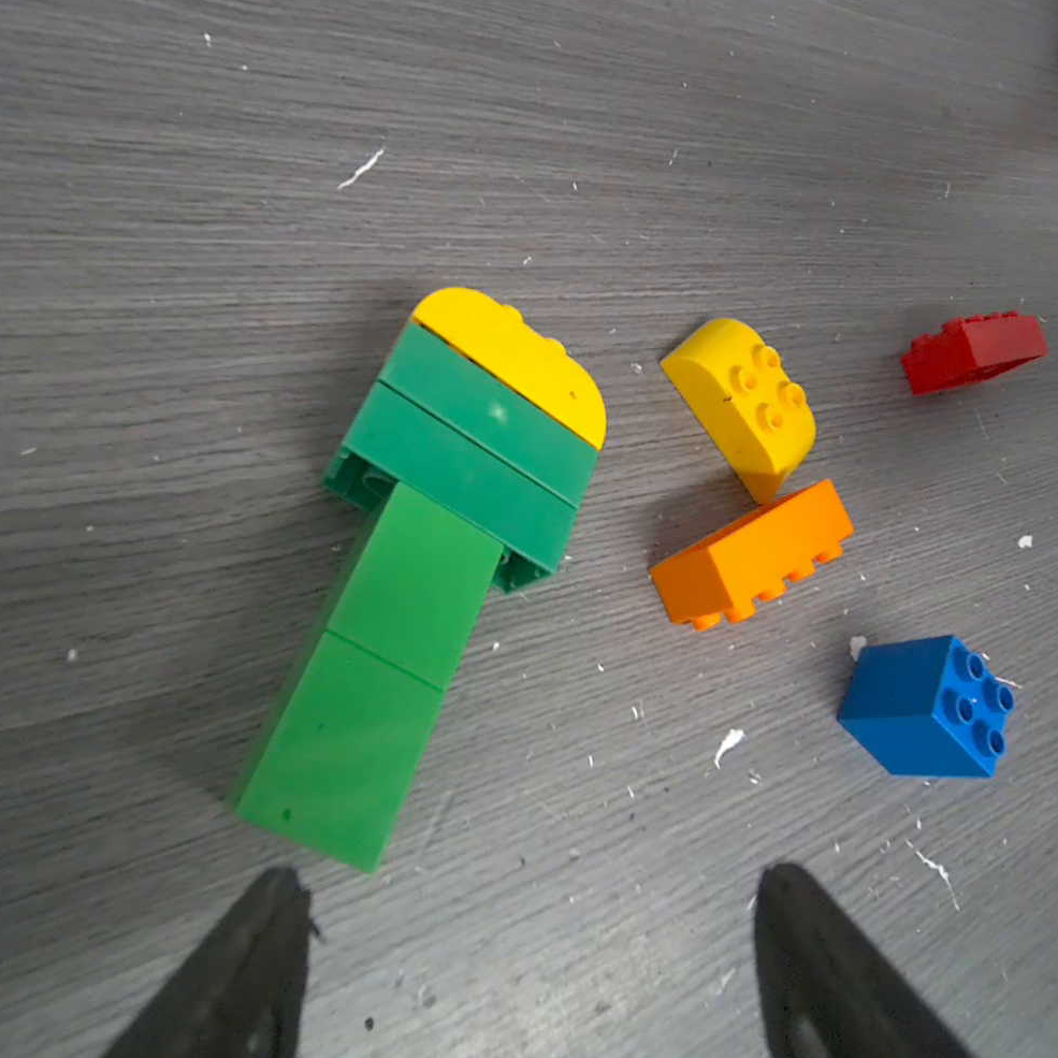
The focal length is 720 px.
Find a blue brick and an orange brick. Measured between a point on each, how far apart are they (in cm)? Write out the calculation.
Blue brick: at (926, 709), depth ≈ 23.4 cm
Orange brick: at (740, 566), depth ≈ 21.7 cm
Gap in the image plane ≈ 7.9 cm
Depth gap = 23.4 − 21.7 = 1.7 cm
Total distance = √(gap in the image plane² + depth gap²) = √(7.9² + 1.7²) = 8.1 cm
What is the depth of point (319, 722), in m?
0.151
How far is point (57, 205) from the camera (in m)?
0.189
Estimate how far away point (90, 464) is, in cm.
17.6
